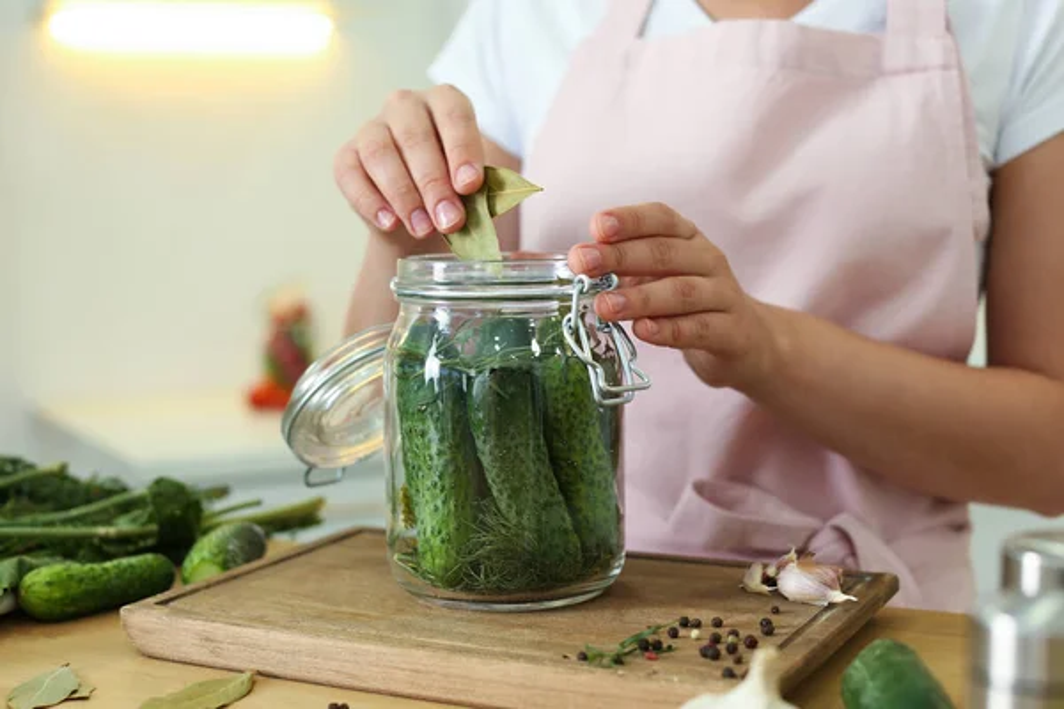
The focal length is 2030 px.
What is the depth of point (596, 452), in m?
0.990
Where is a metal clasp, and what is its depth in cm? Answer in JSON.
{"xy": [618, 339], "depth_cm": 100.3}
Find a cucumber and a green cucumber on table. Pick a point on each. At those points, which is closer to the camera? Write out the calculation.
Cucumber: pixel (437, 458), depth ≈ 97.1 cm
Green cucumber on table: pixel (93, 585), depth ≈ 107.1 cm
Comparison: 97.1 < 107.1
Answer: cucumber
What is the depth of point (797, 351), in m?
1.130
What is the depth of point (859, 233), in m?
1.212
